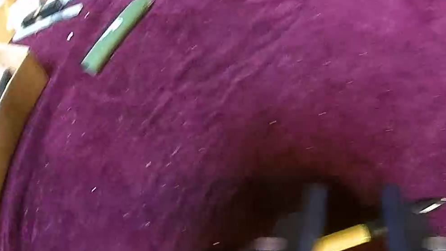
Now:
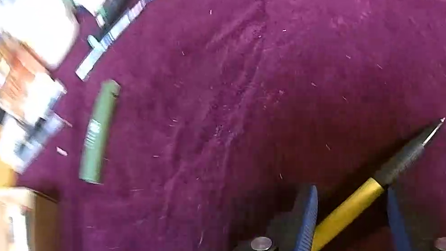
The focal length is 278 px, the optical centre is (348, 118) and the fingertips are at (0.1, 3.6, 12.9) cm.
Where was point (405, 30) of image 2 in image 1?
[416, 53]
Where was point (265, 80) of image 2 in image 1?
[286, 46]
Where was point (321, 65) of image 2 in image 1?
[338, 53]
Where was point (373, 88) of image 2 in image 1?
[374, 85]
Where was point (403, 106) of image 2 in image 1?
[395, 108]
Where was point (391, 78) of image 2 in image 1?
[393, 83]
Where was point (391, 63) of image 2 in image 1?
[396, 73]
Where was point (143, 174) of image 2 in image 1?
[142, 80]
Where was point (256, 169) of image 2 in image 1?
[253, 110]
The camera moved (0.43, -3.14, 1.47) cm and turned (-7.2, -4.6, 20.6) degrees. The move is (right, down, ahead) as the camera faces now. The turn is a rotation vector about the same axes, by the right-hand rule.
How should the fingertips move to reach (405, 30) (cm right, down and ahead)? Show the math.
Match in image 1: (416, 53)
Lens distortion: small
Without the rotation = (416, 53) rotated by (7.2, 4.6, -20.6) degrees = (408, -12)
Disparity in y = -12 − 30 = -42 px
Pixels from centre = -12 − 118 = -130 px
Depth = (focal length × move down − pixels from centre × move ahead) ÷ disparity = (278 × (-3.14) − (-130) × 1.47) ÷ (-42) = (-872.92 − (-191.1)) ÷ (-42) = -681.82 ÷ (-42) = 16.2 cm
Right of the camera ≈ 3.4 cm
Down from the camera ≈ -5.4 cm
Offset = (right, down, depth) − fingertips = (3.4, -5.4, 16.2) − (0.1, 3.6, 12.9) = (3.3, -9.0, 3.3) cm
Between the fingers? no
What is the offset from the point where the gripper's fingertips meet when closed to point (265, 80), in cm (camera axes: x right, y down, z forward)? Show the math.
Match in image 1: (286, 46)
Lens distortion: small
Without the rotation = (286, 46) rotated by (7.2, 4.6, -20.6) degrees = (279, 33)
Disparity in y = 33 − 80 = -47 px
Pixels from centre = 33 − 118 = -85 px
Depth = (focal length × move down − pixels from centre × move ahead) ÷ disparity = (278 × (-3.14) − (-85) × 1.47) ÷ (-47) = (-872.92 − (-124.95)) ÷ (-47) = -747.97 ÷ (-47) = 15.9 cm
Right of the camera ≈ -5.0 cm
Down from the camera ≈ -2.2 cm
Offset = (right, down, depth) − fingertips = (-5.0, -2.2, 15.9) − (0.1, 3.6, 12.9) = (-5.1, -5.8, 3.0) cm
Between the fingers? no
